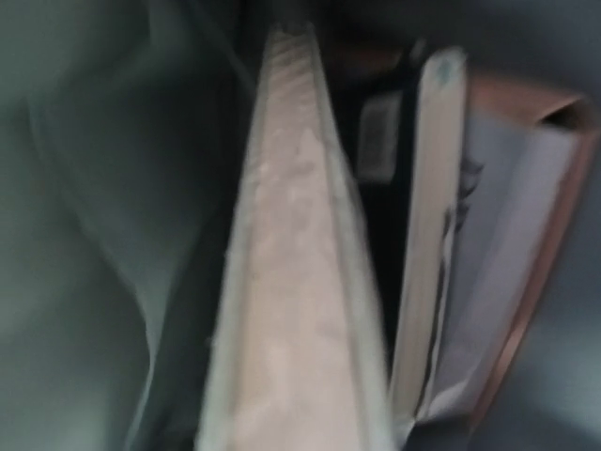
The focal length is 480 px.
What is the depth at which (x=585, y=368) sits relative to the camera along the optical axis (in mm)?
182
